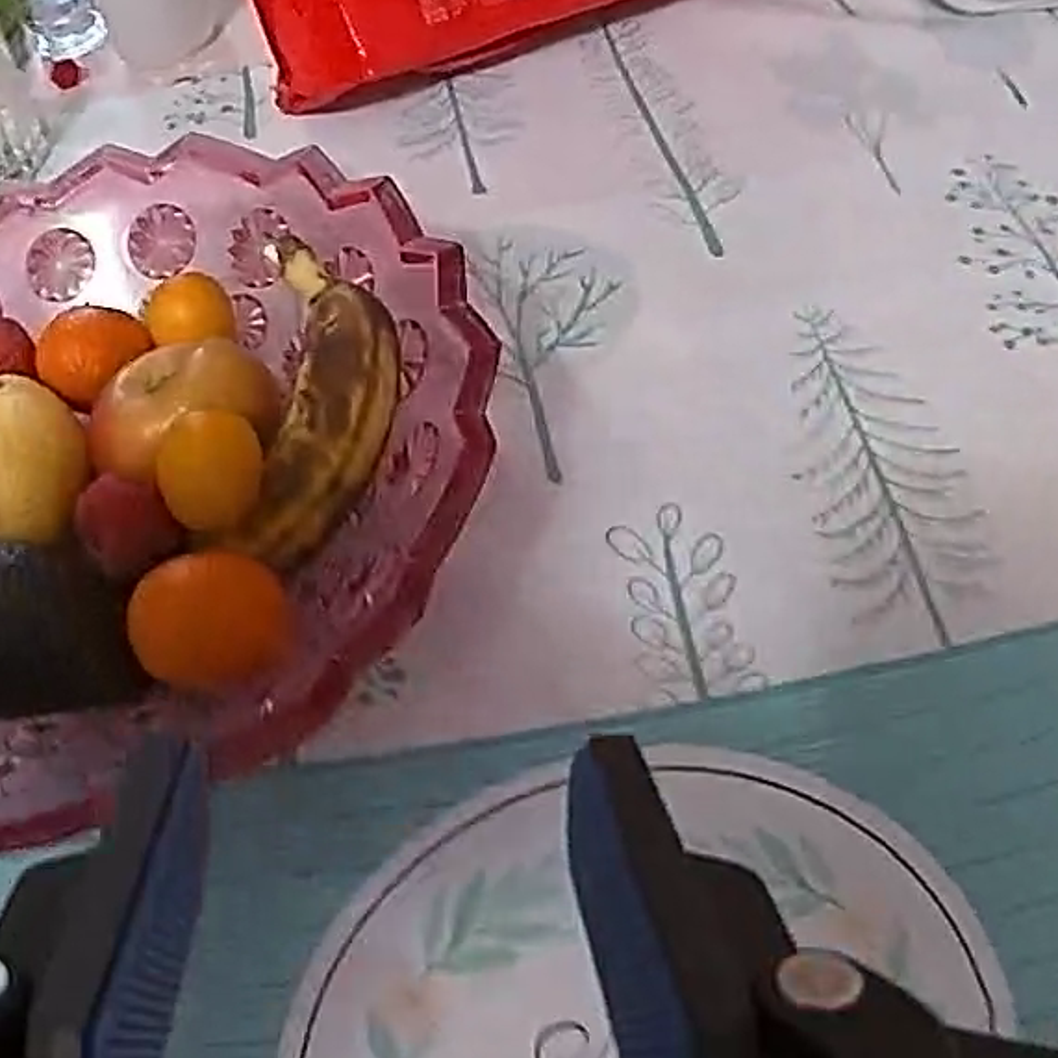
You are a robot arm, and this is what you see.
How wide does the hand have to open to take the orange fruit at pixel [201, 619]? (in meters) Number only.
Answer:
0.046
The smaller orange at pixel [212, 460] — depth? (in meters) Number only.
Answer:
0.328
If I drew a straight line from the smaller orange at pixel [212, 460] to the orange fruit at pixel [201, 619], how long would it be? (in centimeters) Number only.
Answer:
5.0
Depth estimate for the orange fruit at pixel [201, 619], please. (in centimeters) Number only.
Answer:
30.5
